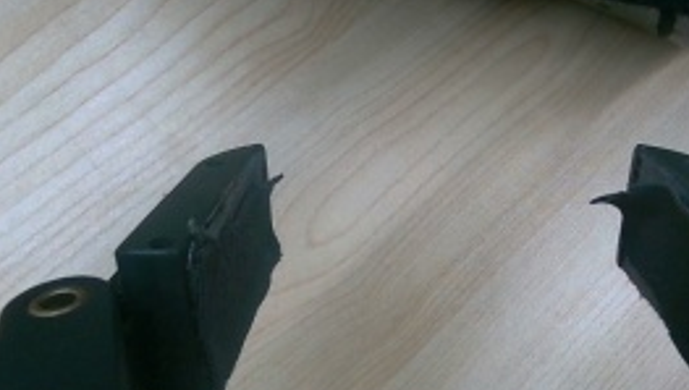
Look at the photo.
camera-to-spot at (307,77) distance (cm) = 19
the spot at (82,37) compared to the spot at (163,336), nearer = spot at (163,336)
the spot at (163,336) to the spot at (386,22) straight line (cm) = 14
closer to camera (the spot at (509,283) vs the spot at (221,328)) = spot at (221,328)
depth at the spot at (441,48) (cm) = 19
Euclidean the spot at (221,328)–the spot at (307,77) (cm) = 12
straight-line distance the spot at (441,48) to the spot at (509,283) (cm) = 8
